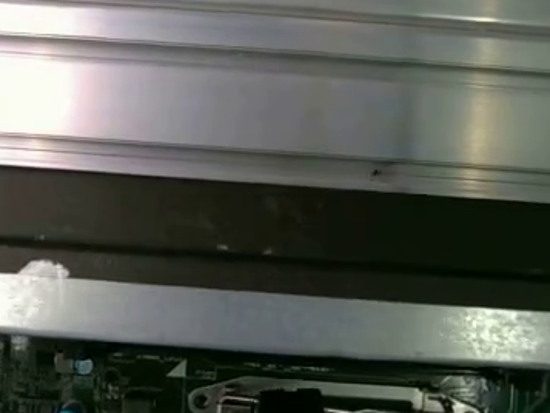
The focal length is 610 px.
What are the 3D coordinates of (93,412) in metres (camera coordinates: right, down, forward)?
(-0.064, 0.073, 0.217)

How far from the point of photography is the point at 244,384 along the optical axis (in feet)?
0.72

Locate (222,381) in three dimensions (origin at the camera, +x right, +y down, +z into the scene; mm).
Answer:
(-19, 62, 219)

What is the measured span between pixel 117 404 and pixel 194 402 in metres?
0.03

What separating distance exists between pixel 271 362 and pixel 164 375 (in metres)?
0.04

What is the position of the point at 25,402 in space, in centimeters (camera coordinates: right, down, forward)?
(-8.9, 7.0, 21.6)

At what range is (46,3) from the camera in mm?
228

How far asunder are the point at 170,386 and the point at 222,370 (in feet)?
0.06

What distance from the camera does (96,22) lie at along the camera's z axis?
0.23 metres

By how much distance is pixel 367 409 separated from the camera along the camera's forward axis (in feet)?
0.71

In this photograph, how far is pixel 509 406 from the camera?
0.22m

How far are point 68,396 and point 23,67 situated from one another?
0.12 meters

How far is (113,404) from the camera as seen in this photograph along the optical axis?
0.22m

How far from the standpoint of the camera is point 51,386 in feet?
0.71

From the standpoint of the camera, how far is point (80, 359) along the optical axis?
216mm

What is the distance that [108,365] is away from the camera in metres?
0.22
